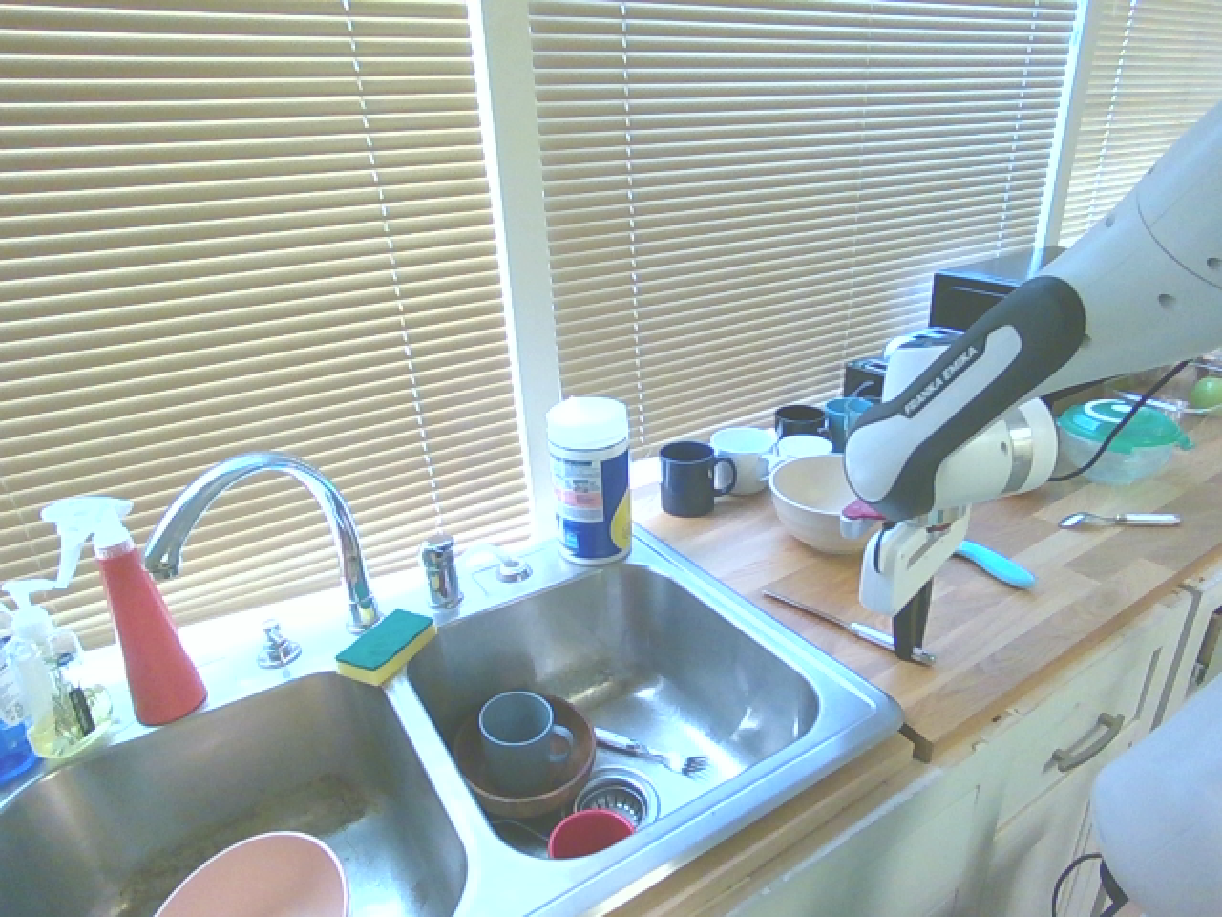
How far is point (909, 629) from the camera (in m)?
0.805
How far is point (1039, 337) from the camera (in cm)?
47.6
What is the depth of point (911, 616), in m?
0.794
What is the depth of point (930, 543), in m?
0.779
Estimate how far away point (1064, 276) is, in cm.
47.3
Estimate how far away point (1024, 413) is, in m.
0.624
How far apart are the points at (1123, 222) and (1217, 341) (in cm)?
9.1
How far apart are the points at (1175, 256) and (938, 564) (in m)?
0.441
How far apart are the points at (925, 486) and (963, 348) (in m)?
0.119
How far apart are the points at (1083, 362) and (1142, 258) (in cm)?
6.7
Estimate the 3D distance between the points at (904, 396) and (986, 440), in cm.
8.4
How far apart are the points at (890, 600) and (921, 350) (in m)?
0.237
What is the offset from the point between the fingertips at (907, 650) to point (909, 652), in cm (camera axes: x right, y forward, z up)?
-0.3, -1.4, 0.1
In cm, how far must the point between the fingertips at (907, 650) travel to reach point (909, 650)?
1.6
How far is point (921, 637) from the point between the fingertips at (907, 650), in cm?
2.3
